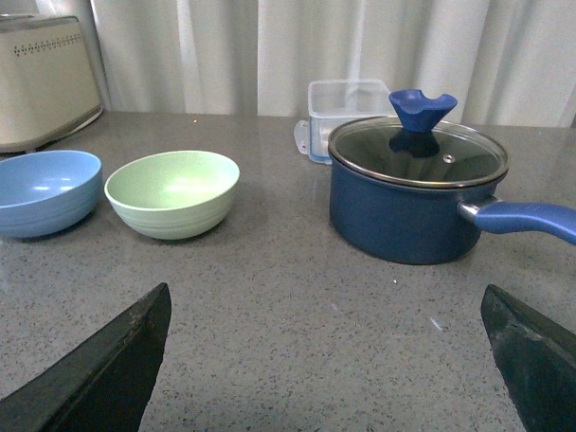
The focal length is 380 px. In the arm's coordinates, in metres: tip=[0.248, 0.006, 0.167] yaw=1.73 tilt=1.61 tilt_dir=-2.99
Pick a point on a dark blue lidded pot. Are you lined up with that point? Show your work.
Dark blue lidded pot: at (416, 199)
Going straight down, the gripper lands: below the picture
Offset right in the picture ≈ 0.096 m
Offset up in the picture ≈ 0.198 m
Picture right, in the arm's axes = (cos(yaw), sin(yaw)) = (cos(1.73), sin(1.73)) = (-0.159, 0.987)
Picture up, in the arm's axes = (-sin(yaw), cos(yaw)) = (-0.987, -0.159)
Move = offset right * picture right + offset up * picture up = 0.096 * (-0.159, 0.987) + 0.198 * (-0.987, -0.159) = (-0.211, 0.063) m
New position = tip + move = (0.248, 0.006) + (-0.211, 0.063) = (0.037, 0.069) m
Length of the move = sqrt((-0.211)^2 + 0.063^2) = 0.220 m
Lined up (within 0.02 m)? 0.220 >= 0.02, so no
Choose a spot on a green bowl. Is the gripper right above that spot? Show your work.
Green bowl: at (172, 191)
Going straight down, the gripper lands: below the picture
Offset right in the picture ≈ -0.146 m
Offset up in the picture ≈ 0.322 m
Picture right, in the arm's axes = (cos(yaw), sin(yaw)) = (cos(1.73), sin(1.73)) = (-0.159, 0.987)
Picture up, in the arm's axes = (-sin(yaw), cos(yaw)) = (-0.987, -0.159)
Move = offset right * picture right + offset up * picture up = -0.146 * (-0.159, 0.987) + 0.322 * (-0.987, -0.159) = (-0.295, -0.195) m
New position = tip + move = (0.248, 0.006) + (-0.295, -0.195) = (-0.047, -0.189) m
Length of the move = sqrt((-0.295)^2 + (-0.195)^2) = 0.354 m
Lined up (within 0.02 m)? 0.354 >= 0.02, so no
